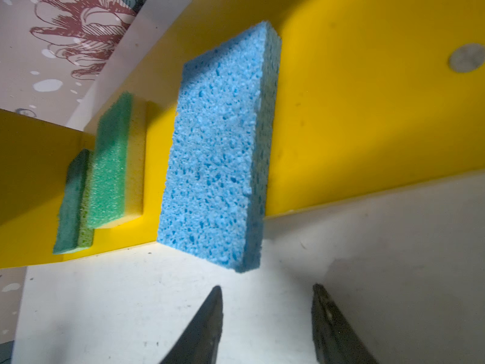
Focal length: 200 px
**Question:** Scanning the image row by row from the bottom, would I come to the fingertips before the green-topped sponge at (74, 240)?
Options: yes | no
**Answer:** yes

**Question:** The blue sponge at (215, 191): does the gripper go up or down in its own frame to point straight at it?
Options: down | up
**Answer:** up

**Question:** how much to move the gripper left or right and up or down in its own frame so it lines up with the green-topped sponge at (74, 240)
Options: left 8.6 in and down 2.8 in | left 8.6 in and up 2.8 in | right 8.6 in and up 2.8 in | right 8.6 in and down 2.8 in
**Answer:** left 8.6 in and down 2.8 in

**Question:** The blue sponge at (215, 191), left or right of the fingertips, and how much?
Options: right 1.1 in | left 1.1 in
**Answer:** left 1.1 in

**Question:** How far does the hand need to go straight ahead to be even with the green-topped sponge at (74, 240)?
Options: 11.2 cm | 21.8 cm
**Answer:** 11.2 cm

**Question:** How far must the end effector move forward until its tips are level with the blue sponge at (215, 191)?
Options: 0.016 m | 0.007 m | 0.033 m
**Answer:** 0.033 m

